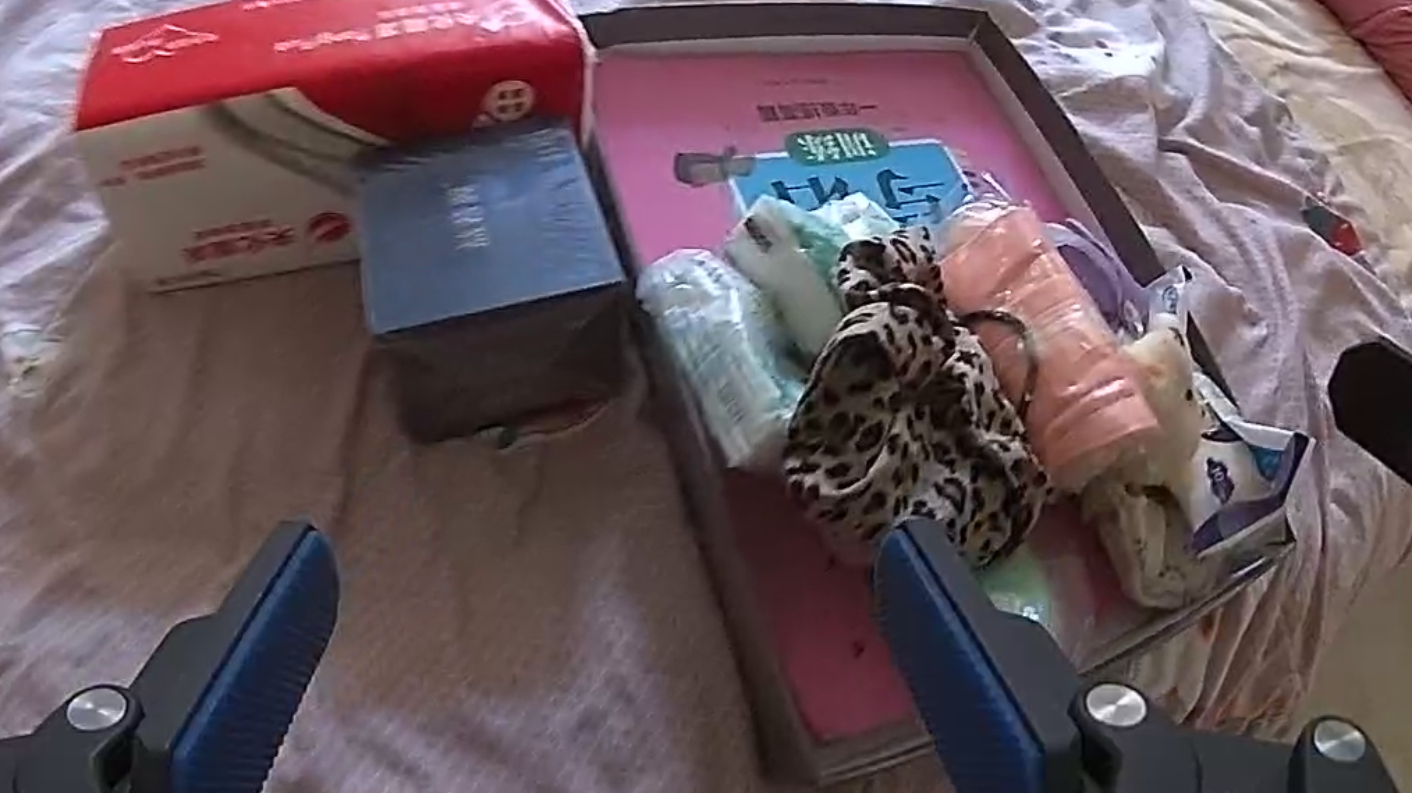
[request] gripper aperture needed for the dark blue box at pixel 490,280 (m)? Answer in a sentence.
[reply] Measured across, the dark blue box at pixel 490,280 comes to 0.075 m.
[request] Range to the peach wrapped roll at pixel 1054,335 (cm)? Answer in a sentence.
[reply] The peach wrapped roll at pixel 1054,335 is at a depth of 23.8 cm.
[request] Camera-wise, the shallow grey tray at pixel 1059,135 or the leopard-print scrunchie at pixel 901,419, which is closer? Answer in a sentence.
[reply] Of the leopard-print scrunchie at pixel 901,419 and the shallow grey tray at pixel 1059,135, the one nearer the lens is the leopard-print scrunchie.
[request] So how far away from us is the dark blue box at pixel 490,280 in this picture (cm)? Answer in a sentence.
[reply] The range from the camera to the dark blue box at pixel 490,280 is 24.3 cm.
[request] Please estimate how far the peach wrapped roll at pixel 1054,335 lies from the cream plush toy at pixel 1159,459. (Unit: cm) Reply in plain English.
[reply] Straight-line distance, the peach wrapped roll at pixel 1054,335 to the cream plush toy at pixel 1159,459: 6.1 cm.
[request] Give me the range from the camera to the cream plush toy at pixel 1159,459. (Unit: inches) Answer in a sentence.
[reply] The cream plush toy at pixel 1159,459 is at a depth of 9.4 in.
